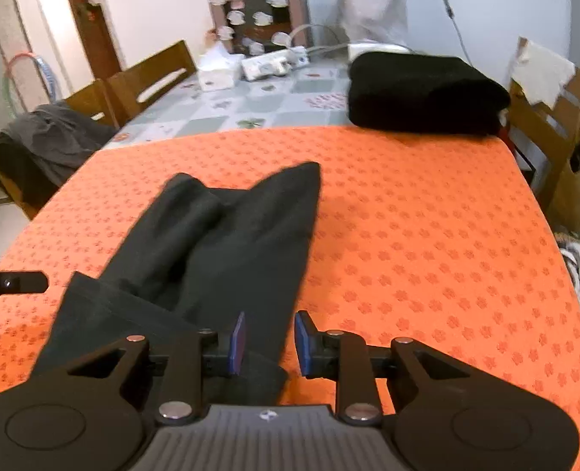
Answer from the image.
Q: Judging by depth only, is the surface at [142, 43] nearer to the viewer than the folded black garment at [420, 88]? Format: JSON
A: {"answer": false}
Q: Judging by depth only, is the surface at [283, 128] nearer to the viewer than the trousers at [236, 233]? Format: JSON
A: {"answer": false}
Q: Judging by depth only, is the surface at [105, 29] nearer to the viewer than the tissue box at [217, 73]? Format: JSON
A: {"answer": false}
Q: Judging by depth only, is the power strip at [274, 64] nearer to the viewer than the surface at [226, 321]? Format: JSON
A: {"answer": false}
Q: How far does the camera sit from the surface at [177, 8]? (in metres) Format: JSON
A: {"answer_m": 0.920}
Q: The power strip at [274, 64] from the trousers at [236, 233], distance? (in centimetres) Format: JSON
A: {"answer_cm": 61.9}
